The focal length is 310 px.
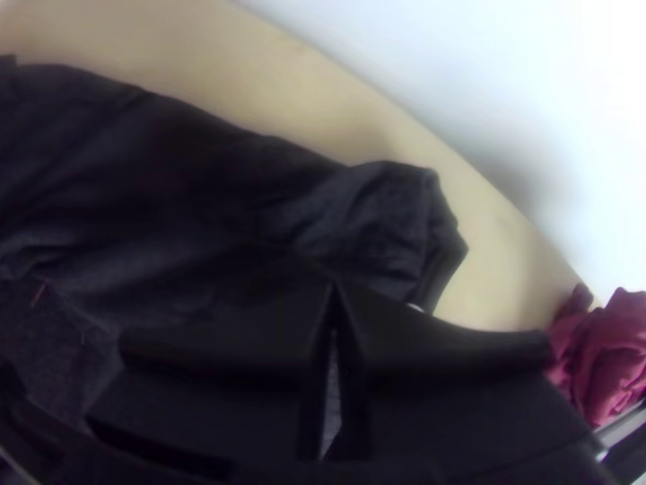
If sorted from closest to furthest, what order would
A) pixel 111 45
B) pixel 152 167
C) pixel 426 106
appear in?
pixel 152 167 < pixel 111 45 < pixel 426 106

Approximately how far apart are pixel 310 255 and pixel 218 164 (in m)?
0.08

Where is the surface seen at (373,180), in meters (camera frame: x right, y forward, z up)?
(0.036, 0.212, 0.044)

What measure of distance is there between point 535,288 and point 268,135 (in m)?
0.30

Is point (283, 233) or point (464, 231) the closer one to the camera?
point (283, 233)

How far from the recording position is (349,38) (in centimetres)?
37.5

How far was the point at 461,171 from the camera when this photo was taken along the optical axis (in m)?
0.29

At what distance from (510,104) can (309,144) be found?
28.7cm

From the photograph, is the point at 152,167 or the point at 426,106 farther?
the point at 426,106

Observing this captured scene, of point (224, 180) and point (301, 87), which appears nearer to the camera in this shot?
point (224, 180)

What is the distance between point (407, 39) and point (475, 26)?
3.82 inches

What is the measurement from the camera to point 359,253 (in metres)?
0.21

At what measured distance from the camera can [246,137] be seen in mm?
204

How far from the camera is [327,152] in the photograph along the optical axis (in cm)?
24.6

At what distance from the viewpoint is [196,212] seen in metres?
0.17

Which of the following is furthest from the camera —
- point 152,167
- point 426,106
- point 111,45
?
point 426,106

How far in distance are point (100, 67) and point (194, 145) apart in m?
0.16

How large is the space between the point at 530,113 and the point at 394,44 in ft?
0.69

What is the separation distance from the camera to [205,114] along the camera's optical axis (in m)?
0.20

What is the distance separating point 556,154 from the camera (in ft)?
1.07

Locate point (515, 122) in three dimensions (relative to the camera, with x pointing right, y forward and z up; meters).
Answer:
(0.262, 0.336, 0.156)

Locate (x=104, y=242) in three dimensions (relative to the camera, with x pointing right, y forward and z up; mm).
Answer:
(-126, 145, -4)

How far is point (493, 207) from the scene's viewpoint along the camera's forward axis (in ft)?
0.95
